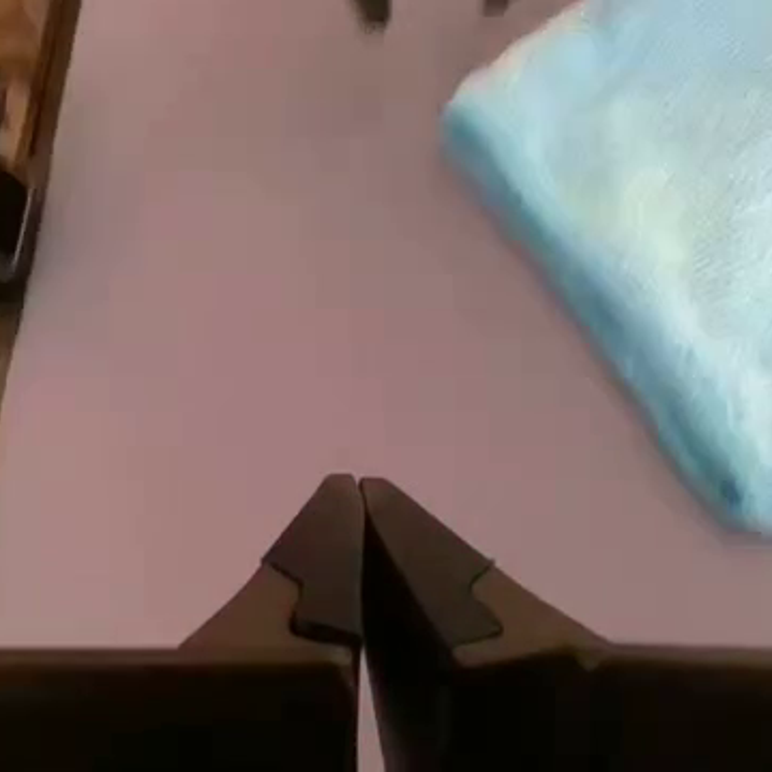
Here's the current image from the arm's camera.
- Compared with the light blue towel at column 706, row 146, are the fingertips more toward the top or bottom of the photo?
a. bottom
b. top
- a
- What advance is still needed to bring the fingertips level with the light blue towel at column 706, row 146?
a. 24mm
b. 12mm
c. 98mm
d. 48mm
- c
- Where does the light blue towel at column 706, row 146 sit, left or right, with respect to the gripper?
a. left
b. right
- b
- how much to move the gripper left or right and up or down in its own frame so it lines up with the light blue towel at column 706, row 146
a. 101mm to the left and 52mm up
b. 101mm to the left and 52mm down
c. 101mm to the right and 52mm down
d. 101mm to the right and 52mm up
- d
